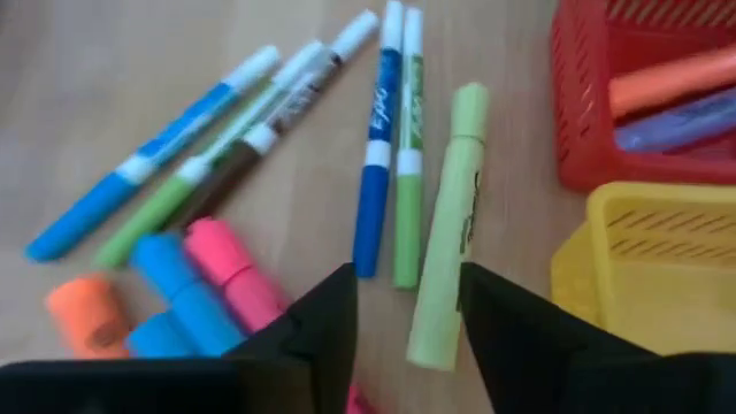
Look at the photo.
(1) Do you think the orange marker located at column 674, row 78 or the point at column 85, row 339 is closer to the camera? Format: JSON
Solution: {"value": "point at column 85, row 339"}
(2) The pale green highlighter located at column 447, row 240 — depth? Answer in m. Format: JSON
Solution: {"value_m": 0.149}
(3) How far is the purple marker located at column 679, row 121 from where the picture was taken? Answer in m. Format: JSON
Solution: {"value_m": 0.160}
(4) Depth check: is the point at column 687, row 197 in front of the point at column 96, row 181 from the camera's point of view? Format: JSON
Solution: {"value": true}
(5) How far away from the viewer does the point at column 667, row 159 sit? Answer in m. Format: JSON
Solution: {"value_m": 0.115}
